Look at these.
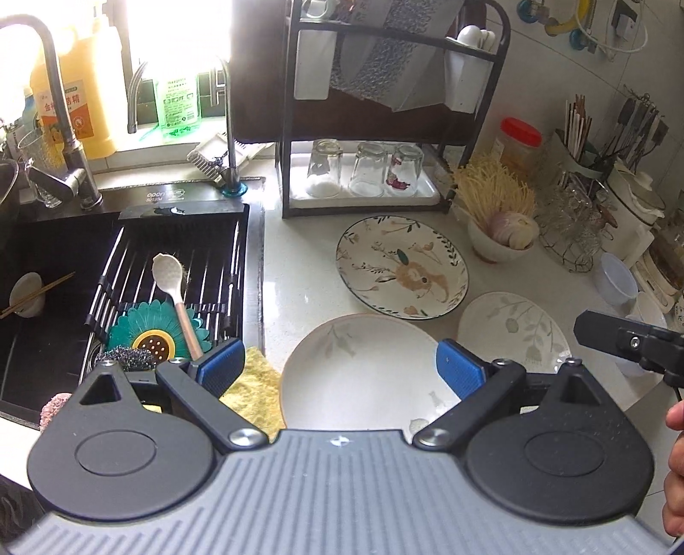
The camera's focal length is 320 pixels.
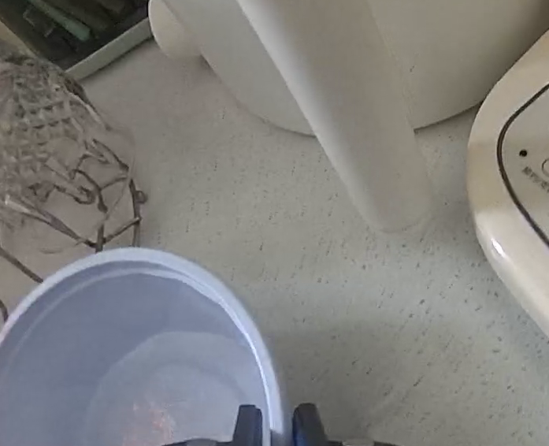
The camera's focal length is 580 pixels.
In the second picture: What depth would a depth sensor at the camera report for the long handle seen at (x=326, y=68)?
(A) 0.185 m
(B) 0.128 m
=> (B) 0.128 m
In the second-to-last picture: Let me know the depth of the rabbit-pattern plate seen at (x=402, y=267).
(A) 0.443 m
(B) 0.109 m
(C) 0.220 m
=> (A) 0.443 m
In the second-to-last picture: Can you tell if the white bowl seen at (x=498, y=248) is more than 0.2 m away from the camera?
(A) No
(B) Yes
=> (B) Yes
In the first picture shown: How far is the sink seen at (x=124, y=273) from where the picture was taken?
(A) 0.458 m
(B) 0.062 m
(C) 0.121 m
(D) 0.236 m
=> (A) 0.458 m
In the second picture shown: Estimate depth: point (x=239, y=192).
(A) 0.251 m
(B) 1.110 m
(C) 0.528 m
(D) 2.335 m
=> (A) 0.251 m
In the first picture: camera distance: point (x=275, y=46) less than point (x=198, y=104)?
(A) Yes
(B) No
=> (A) Yes
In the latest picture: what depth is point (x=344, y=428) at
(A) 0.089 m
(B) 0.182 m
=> (B) 0.182 m
